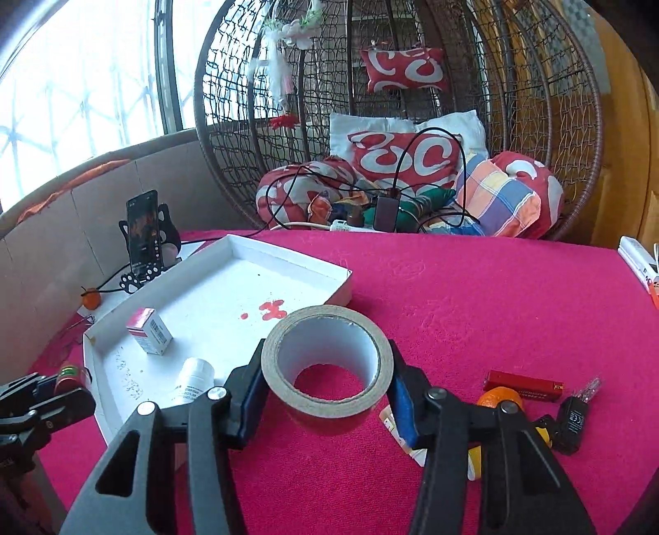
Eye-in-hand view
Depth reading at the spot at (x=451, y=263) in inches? 12.9 in.
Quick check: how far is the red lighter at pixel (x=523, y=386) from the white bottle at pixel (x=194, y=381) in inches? 10.8 in.
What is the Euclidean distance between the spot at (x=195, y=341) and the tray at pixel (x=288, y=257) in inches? 6.4 in.
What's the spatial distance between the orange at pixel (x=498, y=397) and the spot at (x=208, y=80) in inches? 31.1 in.
